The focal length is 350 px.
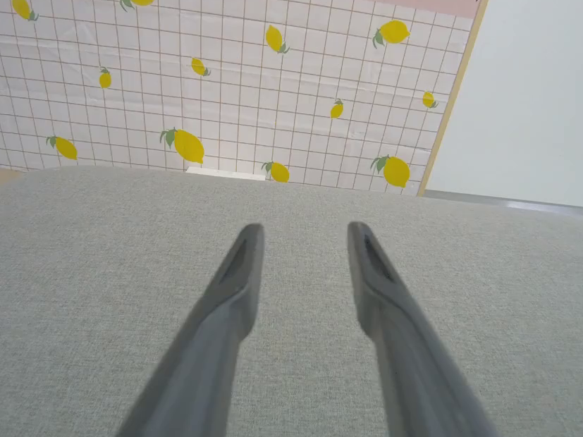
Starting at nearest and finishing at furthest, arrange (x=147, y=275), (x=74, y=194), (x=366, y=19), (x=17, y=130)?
(x=147, y=275) → (x=74, y=194) → (x=366, y=19) → (x=17, y=130)

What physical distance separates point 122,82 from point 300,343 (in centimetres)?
87.5

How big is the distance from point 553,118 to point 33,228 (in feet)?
4.43

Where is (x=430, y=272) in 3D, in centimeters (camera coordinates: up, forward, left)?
(-5.1, 33.2, -13.2)

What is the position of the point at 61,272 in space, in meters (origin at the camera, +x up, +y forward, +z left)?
(-0.044, 0.283, 0.190)

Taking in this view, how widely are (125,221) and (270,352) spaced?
21.4 cm

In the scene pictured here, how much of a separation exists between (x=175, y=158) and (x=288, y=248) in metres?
0.74

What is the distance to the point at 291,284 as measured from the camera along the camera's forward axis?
29.5 centimetres

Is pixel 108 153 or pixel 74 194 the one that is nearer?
pixel 74 194

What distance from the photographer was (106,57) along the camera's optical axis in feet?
2.74

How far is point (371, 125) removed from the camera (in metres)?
0.93

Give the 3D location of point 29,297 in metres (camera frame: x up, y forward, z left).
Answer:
(-0.060, 0.257, 0.198)

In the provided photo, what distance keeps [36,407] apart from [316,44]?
0.85m

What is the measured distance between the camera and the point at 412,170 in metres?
1.00

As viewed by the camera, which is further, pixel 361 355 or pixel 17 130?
pixel 17 130

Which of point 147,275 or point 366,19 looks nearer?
point 147,275

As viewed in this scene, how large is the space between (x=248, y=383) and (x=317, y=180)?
821 millimetres

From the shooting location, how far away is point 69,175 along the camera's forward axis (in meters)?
0.45

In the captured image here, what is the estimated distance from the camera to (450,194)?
1.21 m

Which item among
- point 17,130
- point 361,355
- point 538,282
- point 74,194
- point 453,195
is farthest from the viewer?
point 453,195

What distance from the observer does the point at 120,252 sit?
30.9cm

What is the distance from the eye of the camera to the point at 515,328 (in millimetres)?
281

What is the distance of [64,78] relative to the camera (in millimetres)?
859
